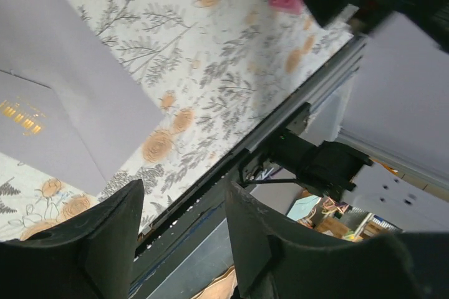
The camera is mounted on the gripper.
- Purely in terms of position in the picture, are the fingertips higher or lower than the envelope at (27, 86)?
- Lower
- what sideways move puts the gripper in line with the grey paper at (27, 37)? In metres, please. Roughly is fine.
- 0.10 metres left
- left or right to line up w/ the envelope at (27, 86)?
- Left
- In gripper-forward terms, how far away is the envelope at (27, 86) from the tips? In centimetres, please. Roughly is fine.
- 7 centimetres
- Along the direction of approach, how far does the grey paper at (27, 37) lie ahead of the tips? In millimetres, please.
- 86 millimetres
